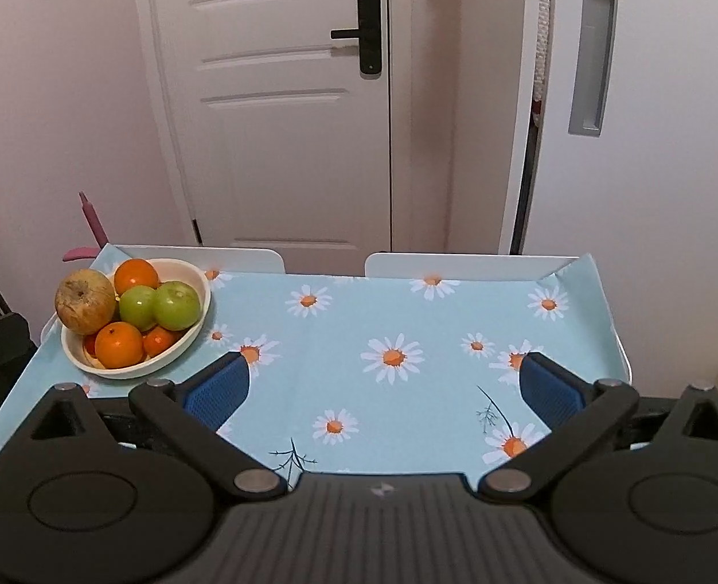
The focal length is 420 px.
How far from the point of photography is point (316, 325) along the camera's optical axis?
18.76 inches

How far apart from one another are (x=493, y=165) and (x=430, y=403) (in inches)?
15.54

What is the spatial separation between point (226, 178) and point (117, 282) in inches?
41.29

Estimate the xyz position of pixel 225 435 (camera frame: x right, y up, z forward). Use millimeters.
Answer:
(-124, -134, 368)

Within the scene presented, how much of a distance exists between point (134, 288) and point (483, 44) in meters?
0.655

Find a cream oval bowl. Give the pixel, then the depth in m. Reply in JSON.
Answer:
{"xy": [149, 366], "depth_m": 0.396}

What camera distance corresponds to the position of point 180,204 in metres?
1.514

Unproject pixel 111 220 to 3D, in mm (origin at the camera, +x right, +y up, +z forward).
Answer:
(-767, 205, 1149)

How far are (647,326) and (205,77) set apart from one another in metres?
1.390

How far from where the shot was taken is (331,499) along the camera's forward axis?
56mm

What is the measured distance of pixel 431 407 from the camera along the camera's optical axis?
385mm

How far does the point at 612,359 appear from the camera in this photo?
1.221ft

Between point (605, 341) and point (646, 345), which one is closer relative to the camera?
point (605, 341)

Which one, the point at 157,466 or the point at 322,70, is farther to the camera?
the point at 322,70

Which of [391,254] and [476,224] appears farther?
[476,224]

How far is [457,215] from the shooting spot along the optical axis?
113.1 centimetres

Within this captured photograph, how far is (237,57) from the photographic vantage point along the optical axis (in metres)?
1.151

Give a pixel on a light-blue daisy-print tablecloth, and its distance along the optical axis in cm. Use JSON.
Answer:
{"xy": [404, 315], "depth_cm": 48.2}

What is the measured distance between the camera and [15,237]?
760mm
